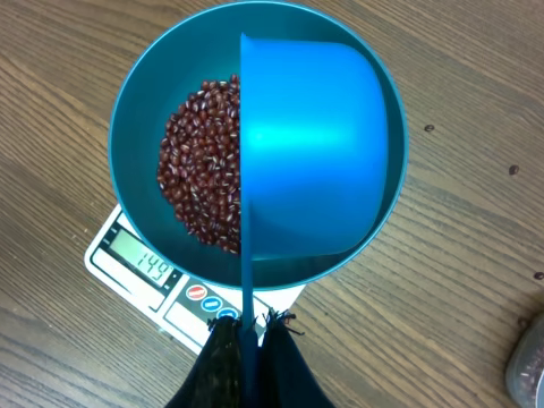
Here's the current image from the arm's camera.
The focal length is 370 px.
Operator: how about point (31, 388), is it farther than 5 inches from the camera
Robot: yes
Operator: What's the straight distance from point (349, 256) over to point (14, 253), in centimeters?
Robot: Between point (349, 256) and point (14, 253), the distance is 27.5 centimeters.
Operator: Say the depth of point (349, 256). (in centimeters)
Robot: From the lens, point (349, 256) is about 19.6 centimeters away.
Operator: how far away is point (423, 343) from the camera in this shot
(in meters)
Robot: From where the picture was taken, point (423, 343) is about 0.292 meters away.
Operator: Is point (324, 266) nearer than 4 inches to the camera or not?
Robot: no
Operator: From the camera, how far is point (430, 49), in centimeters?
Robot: Point (430, 49) appears at a camera distance of 32.3 centimeters.
